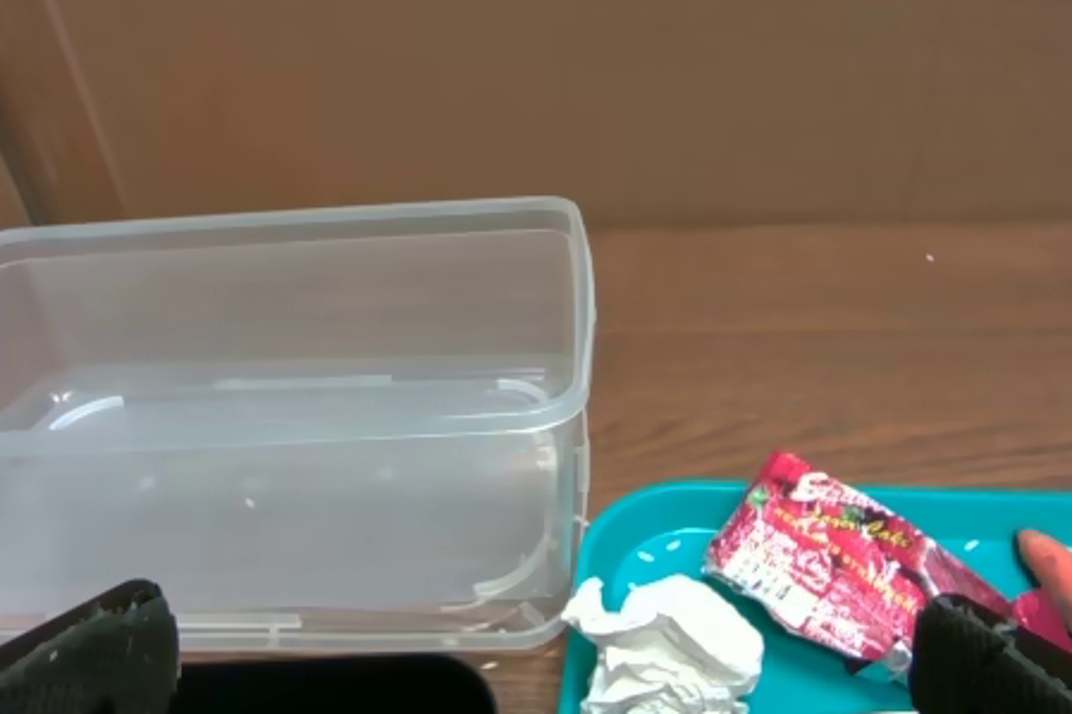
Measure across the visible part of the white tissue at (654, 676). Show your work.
Physical size ≈ 5.0 cm
Endpoints: (593, 676), (755, 676)
Size in the image = 755 - 593 = 162 px
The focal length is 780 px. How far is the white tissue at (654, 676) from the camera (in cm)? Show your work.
Depth = focal length · physical size / size in the image = 780 · 5.0 / 162 = 24.1 cm
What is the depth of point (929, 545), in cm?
28.5
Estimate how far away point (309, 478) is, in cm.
25.7
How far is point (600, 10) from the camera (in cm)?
54.4
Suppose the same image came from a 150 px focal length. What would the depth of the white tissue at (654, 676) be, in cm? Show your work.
Depth = focal length · physical size / size in the image = 150 · 5.0 / 162 = 4.6 cm
